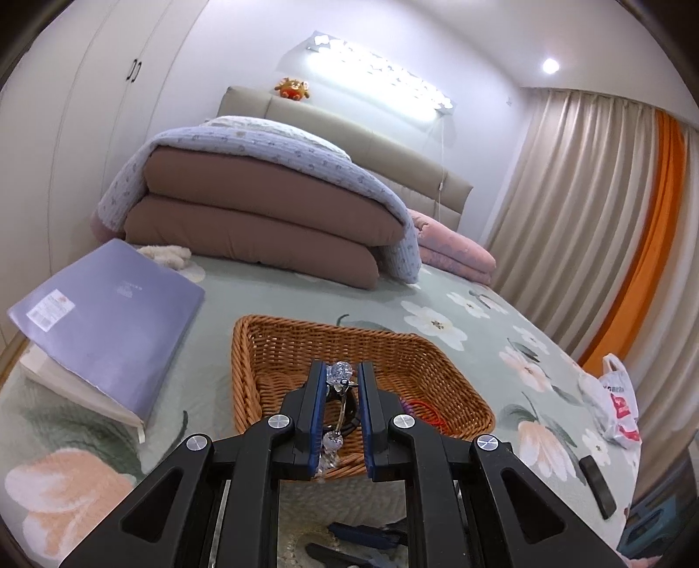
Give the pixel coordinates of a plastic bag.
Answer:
(616, 406)

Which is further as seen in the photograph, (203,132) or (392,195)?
(392,195)

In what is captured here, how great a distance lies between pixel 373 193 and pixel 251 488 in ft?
2.06

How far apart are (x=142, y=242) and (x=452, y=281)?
4.004 feet

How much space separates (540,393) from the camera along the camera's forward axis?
0.51m

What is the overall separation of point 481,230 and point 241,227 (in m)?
2.34

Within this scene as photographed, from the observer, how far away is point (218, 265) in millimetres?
495

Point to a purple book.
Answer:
(109, 315)

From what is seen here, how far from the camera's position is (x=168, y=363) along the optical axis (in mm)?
244

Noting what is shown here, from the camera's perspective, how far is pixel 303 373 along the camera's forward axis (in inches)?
12.53

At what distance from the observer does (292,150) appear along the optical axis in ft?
1.60

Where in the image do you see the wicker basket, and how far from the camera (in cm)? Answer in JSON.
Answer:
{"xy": [271, 350], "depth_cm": 30.2}

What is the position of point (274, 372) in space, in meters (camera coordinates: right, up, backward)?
(-0.082, -0.086, -0.301)

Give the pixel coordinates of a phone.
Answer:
(596, 485)

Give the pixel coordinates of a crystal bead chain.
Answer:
(341, 374)

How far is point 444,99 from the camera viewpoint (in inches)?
59.39

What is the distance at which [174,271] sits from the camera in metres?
0.36

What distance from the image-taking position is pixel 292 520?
0.16m

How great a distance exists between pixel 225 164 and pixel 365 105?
5.152 ft

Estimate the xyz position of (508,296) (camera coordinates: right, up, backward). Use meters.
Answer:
(1.319, 0.020, -1.886)

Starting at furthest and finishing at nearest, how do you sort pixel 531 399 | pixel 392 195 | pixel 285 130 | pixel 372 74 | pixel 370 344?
pixel 372 74 > pixel 285 130 > pixel 392 195 > pixel 531 399 > pixel 370 344

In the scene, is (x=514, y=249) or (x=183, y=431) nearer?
(x=183, y=431)
